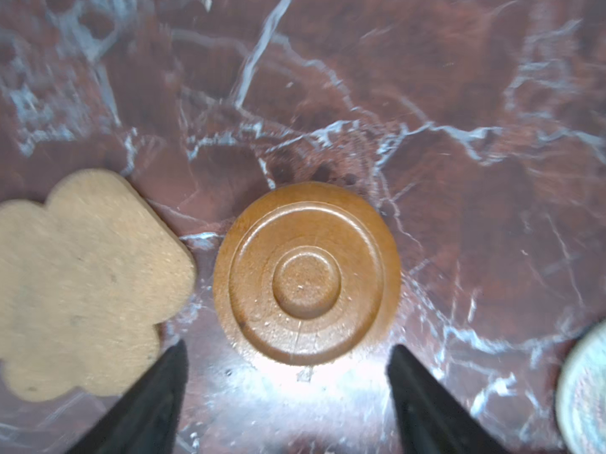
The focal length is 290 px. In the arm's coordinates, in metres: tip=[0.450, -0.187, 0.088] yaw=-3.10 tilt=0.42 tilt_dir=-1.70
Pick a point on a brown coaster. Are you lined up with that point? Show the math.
Brown coaster: at (306, 288)
Where the gripper would land: (275, 287)
Gap right in the image ~ 0.019 m
Gap up in the image ~ -0.002 m
Image right, in the arm's axes = (cos(yaw), sin(yaw)) = (cos(-3.10), sin(-3.10)) = (-0.999, -0.042)
Image up, in the arm's axes = (-sin(yaw), cos(yaw)) = (0.042, -0.999)
Move = gap right * image right + gap up * image up = 0.019 * (-0.999, -0.042) + (-0.002) * (0.042, -0.999) = (-0.019, 0.001) m
New position = tip + move = (0.450, -0.187) + (-0.019, 0.001) = (0.431, -0.186) m
Distance to move = sqrt((-0.019)**2 + 0.001**2) = 0.019 m
Lined up (within 0.02 m)? 0.019 < 0.02, so yes
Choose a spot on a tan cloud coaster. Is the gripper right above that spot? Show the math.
Tan cloud coaster: at (81, 270)
Where the gripper would land: (275, 287)
Gap right in the image ~ -0.107 m
Gap up in the image ~ 0.011 m
Image right, in the arm's axes = (cos(yaw), sin(yaw)) = (cos(-3.10), sin(-3.10)) = (-0.999, -0.042)
Image up, in the arm's axes = (-sin(yaw), cos(yaw)) = (0.042, -0.999)
Move = gap right * image right + gap up * image up = -0.107 * (-0.999, -0.042) + 0.011 * (0.042, -0.999) = (0.107, -0.006) m
New position = tip + move = (0.450, -0.187) + (0.107, -0.006) = (0.557, -0.193) m
Distance to move = sqrt(0.107**2 + (-0.006)**2) = 0.107 m
Lined up (within 0.02 m)? 0.107 >= 0.02, so no
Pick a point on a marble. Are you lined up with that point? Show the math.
Marble: at (475, 86)
Where the gripper would land: (275, 287)
Gap right in the image ~ 0.123 m
Gap up in the image ~ 0.111 m
Image right, in the arm's axes = (cos(yaw), sin(yaw)) = (cos(-3.10), sin(-3.10)) = (-0.999, -0.042)
Image up, in the arm's axes = (-sin(yaw), cos(yaw)) = (0.042, -0.999)
Move = gap right * image right + gap up * image up = 0.123 * (-0.999, -0.042) + 0.111 * (0.042, -0.999) = (-0.118, -0.116) m
New position = tip + move = (0.450, -0.187) + (-0.118, -0.116) = (0.332, -0.303) m
Distance to move = sqrt((-0.118)**2 + (-0.116)**2) = 0.165 m
Lined up (within 0.02 m)? 0.165 >= 0.02, so no
